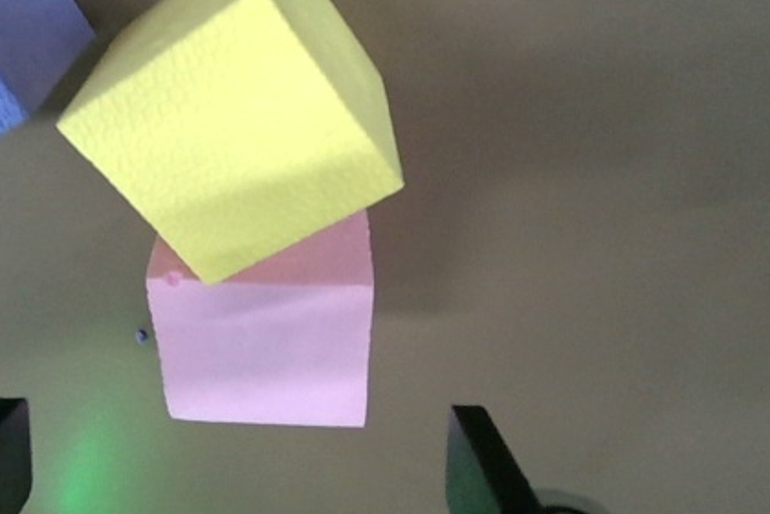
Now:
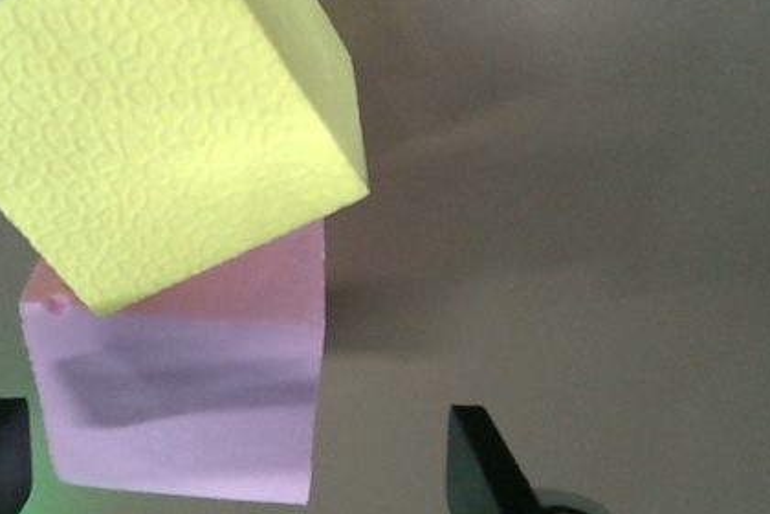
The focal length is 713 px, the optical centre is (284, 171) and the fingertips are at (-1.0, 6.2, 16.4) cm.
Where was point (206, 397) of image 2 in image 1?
[284, 345]
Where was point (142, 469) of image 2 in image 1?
[234, 403]
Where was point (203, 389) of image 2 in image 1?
[282, 338]
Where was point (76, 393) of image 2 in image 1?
[185, 346]
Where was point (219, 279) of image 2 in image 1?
[293, 254]
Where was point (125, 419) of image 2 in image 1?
[222, 364]
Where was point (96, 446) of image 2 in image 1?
[199, 387]
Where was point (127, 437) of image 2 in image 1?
[224, 378]
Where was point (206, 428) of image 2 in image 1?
[284, 369]
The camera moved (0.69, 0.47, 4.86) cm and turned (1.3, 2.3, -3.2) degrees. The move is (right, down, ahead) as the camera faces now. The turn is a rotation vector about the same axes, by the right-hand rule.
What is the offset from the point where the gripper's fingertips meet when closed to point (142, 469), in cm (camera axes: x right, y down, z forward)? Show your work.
In image 1: (234, 403)
Lens distortion: small
With the camera's turn undone = (234, 403) rotated by (-1.3, -2.3, 3.2) degrees = (191, 418)
Parallax in y = 418 - 469 = -51 px
Pixels from centre = 418 - 171 = 247 px
Depth = (focal length * move down - pixels from centre * move ahead) / parallax = (713 * 0.47 - 247 * 4.86) / (-51) = (335.11 - 1200.42) / (-51) = -865.31 / (-51) = 17.0 cm
Right of the camera = (x - centre x) * depth / focal length = (142 - 284) * 17.0 / 713 = -3.4 cm
Down from the camera = (y - centre y) * depth / focal length = (469 - 171) * 17.0 / 713 = 7.1 cm
Offset = (right, down, depth) - fingertips = (-3.4, 7.1, 17.0) - (-1.0, 6.2, 16.4) = (-2.4, 0.9, 0.6) cm
Would closing now pinch that exact spot? maybe
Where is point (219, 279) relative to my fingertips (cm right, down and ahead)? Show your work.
In image 1: (293, 254)
Lens distortion: small
With the camera's turn undone = (293, 254) rotated by (-1.3, -2.3, 3.2) degrees = (259, 270)
Parallax in x = 259 - 219 = 40 px
Pixels from centre = 259 - 284 = -25 px
Depth = (focal length * move right - pixels from centre * move ahead) / parallax = (713 * 0.69 - (-25) * 4.86) / 40 = (491.97 - (-121.5)) / 40 = 613.47 / 40 = 15.3 cm
Right of the camera = (x - centre x) * depth / focal length = (219 - 284) * 15.3 / 713 = -1.4 cm
Down from the camera = (y - centre y) * depth / focal length = (279 - 171) * 15.3 / 713 = 2.3 cm
Offset = (right, down, depth) - fingertips = (-1.4, 2.3, 15.3) - (-1.0, 6.2, 16.4) = (-0.4, -3.9, -1.1) cm
Would closing now pinch that exact spot? no
